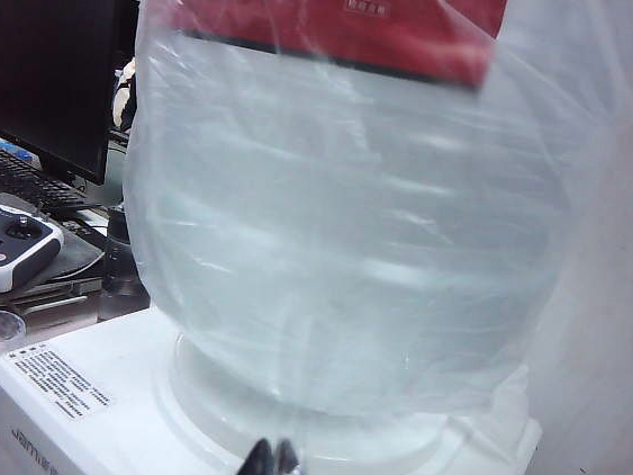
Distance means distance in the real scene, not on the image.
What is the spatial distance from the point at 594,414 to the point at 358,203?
32.6 centimetres

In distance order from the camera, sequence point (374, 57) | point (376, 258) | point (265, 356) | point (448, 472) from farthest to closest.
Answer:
point (448, 472) → point (265, 356) → point (376, 258) → point (374, 57)

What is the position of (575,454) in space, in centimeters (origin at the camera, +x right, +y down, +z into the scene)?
(21.2, 17.7, 41.9)

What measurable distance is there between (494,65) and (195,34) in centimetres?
12.2

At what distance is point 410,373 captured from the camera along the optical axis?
0.244m

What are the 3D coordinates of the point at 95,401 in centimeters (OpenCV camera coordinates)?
(-13.3, 9.8, 30.8)

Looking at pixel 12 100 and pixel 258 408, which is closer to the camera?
pixel 258 408

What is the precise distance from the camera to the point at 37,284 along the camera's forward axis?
0.701m

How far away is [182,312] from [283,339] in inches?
2.23

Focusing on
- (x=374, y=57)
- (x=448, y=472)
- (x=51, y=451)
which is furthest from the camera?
(x=448, y=472)

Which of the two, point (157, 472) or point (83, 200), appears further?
point (83, 200)

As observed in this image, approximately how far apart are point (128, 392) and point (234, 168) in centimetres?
18.2

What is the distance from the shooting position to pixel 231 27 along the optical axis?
20.6 centimetres

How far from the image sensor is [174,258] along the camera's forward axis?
0.244m

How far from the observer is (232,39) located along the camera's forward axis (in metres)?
0.207

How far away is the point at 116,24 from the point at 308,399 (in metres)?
0.795

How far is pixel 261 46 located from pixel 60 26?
0.892 m

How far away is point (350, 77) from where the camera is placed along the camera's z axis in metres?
0.192

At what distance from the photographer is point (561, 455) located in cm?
42.5

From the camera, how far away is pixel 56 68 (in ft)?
3.098

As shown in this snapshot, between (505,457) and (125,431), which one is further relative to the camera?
(505,457)

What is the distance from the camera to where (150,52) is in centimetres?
23.3

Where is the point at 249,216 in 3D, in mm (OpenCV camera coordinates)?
(-29, -9, 221)
